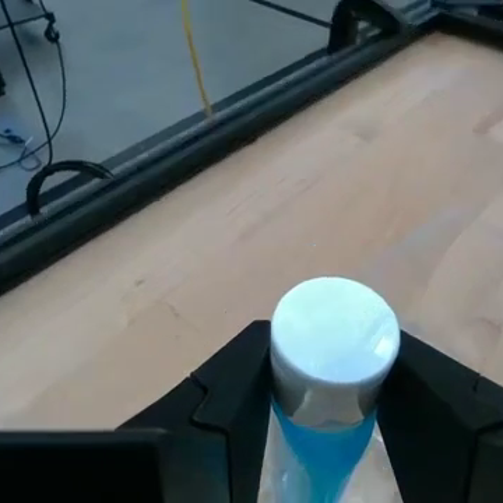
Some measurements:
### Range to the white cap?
Around 9 cm.

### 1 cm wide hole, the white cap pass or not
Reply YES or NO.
NO.

